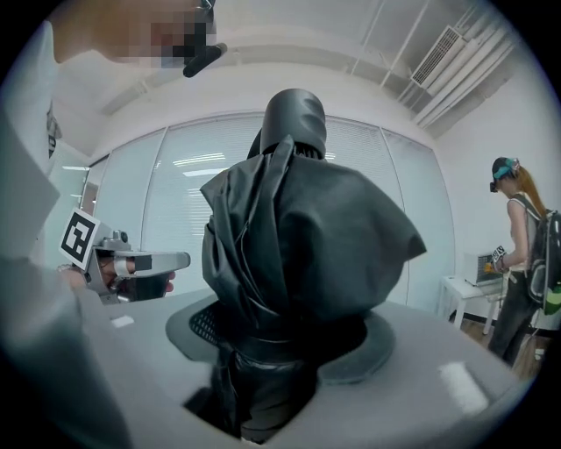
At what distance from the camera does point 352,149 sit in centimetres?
105.2

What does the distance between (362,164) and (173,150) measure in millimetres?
1791

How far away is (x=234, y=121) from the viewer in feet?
3.487

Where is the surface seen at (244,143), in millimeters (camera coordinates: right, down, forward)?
(-308, -683, 1021)

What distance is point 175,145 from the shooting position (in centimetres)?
99.5

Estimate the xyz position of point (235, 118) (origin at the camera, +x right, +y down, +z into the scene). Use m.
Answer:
(-0.447, -1.022, 1.070)

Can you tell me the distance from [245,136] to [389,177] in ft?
4.546

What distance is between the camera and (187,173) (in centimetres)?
95.1

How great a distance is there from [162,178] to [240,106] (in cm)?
104.9

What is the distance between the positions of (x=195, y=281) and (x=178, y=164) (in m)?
1.006

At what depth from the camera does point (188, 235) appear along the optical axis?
869mm

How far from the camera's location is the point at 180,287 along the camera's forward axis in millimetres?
801

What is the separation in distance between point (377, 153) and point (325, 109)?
0.731m

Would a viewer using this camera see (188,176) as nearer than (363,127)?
Yes

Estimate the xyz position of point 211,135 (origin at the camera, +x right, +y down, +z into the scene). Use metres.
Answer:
(-0.645, -0.814, 1.024)

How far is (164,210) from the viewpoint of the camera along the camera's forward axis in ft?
2.919

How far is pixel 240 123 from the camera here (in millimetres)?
1061

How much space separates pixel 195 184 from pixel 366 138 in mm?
1688

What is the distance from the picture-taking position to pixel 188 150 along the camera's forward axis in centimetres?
98.9

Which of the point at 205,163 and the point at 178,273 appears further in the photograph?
the point at 205,163

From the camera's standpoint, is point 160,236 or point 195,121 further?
point 195,121
